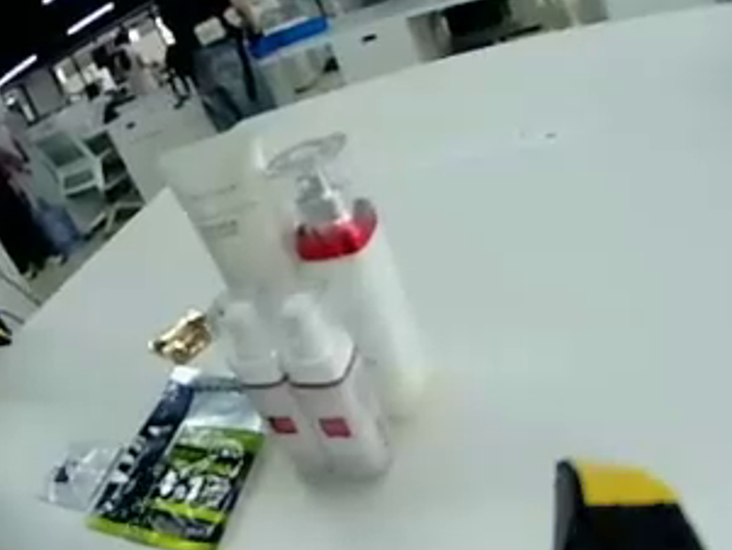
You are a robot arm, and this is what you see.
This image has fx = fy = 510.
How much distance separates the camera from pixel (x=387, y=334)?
26 centimetres
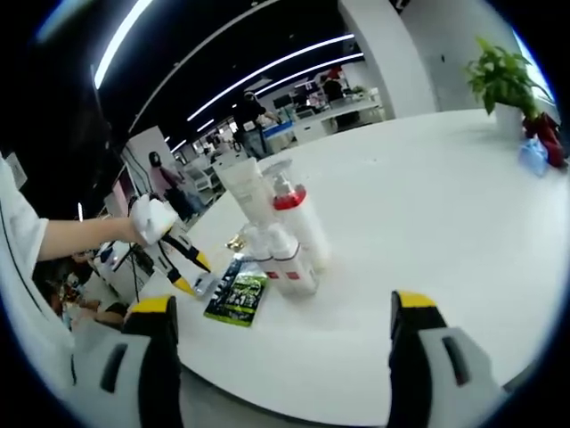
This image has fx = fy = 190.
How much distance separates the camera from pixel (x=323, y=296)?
23 centimetres
